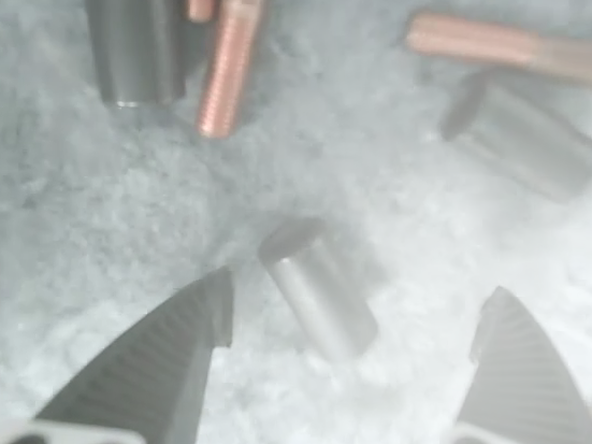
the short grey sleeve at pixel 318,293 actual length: 3.8 centimetres
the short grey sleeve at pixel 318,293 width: 1.7 centimetres
